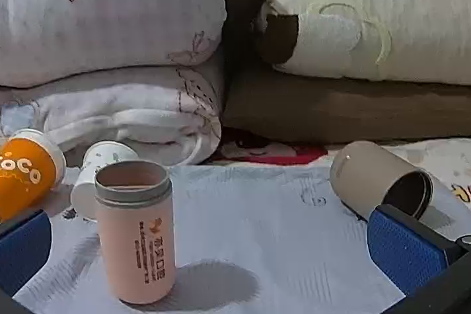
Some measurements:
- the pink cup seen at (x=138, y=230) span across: 6 cm
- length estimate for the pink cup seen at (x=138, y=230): 13 cm
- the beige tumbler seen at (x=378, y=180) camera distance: 49 cm
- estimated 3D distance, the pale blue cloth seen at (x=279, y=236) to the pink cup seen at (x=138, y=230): 18 cm
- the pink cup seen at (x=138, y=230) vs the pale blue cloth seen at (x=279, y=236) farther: The pale blue cloth
